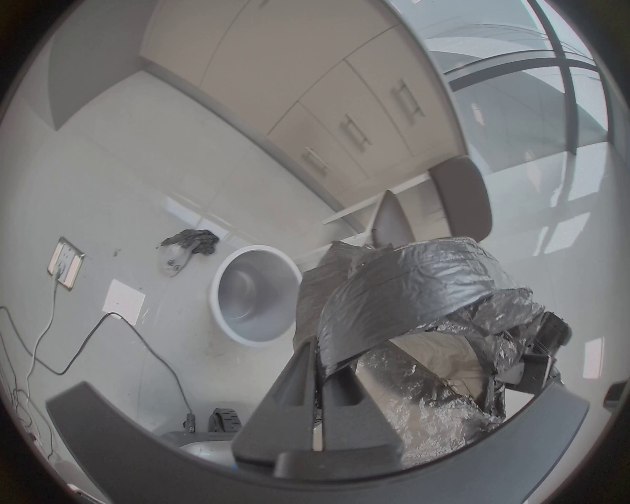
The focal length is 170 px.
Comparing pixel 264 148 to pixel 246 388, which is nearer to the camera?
pixel 246 388

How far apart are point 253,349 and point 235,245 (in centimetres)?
38.8

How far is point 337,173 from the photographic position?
76.5 cm

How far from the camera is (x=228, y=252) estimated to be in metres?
0.565

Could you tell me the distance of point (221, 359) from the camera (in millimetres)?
458

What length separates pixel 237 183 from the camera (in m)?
0.634

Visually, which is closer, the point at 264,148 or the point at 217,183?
the point at 217,183

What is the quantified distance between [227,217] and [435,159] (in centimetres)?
86.6

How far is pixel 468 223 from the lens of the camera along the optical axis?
55.0 cm

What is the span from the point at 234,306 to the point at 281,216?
437 millimetres

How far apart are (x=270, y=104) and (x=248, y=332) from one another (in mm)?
789

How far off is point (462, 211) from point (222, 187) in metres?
0.956

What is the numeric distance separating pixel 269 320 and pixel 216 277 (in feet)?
0.762

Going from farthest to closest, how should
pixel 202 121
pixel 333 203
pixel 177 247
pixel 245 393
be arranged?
pixel 333 203 > pixel 202 121 > pixel 245 393 > pixel 177 247

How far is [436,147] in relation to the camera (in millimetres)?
512

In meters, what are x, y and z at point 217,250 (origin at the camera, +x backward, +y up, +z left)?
(-0.537, 0.004, 0.336)

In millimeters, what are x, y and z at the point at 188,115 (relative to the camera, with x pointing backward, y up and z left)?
(-498, 592, 548)

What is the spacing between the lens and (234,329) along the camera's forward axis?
1.155ft

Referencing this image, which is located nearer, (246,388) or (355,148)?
(246,388)

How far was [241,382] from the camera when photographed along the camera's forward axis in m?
0.477

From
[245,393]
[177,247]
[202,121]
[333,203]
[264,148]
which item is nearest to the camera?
[177,247]

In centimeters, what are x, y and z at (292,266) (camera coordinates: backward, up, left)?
(-44.3, -3.9, 5.9)

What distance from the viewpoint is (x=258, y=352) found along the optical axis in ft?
1.821
